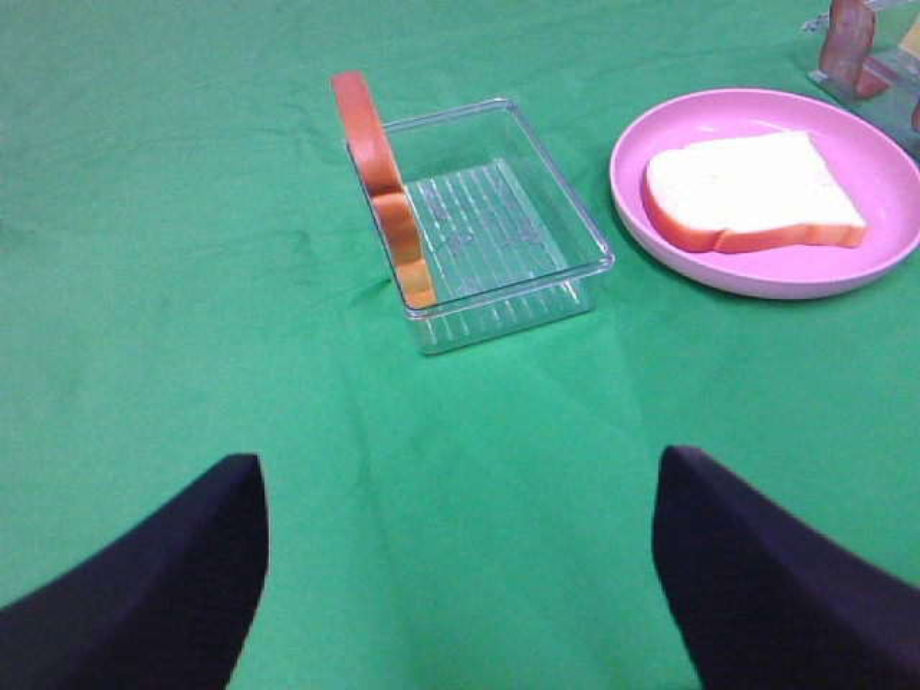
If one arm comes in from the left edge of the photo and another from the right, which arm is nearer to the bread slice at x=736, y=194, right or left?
right
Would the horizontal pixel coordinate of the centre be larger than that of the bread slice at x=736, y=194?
no
